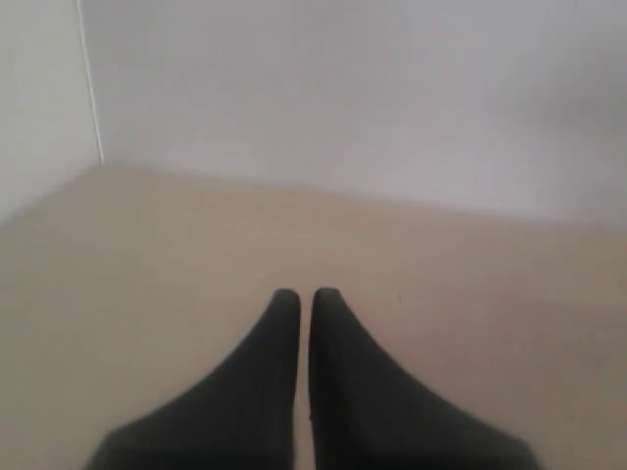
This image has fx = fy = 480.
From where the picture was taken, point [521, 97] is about 22.9 in away.
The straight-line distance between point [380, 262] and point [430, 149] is 7.0 in.
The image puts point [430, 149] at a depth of 25.0 in.
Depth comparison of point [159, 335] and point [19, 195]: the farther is point [19, 195].
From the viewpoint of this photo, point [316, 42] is 23.6 in away.
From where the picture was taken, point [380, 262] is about 22.0 in away.
